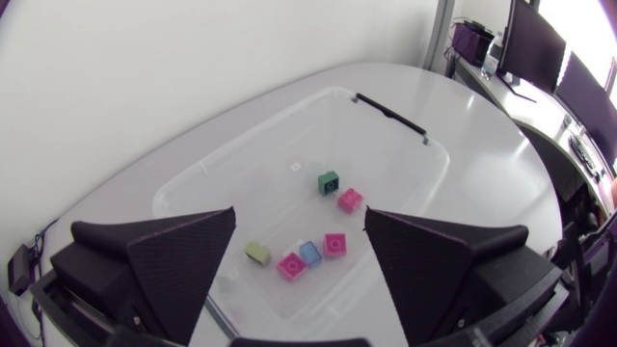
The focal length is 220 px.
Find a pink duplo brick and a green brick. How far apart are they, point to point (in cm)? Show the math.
Pink duplo brick: pixel (350, 200), depth ≈ 35.2 cm
Green brick: pixel (255, 251), depth ≈ 28.5 cm
Difference in the image plane ≈ 15.8 cm
Depth difference = 35.2 - 28.5 = 6.7 cm
Straight-line distance = √(difference in the image plane² + depth difference²) = √(15.8² + 6.7²) = 17.2 cm
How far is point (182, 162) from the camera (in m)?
0.440
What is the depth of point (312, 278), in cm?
28.7
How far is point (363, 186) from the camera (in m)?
0.361
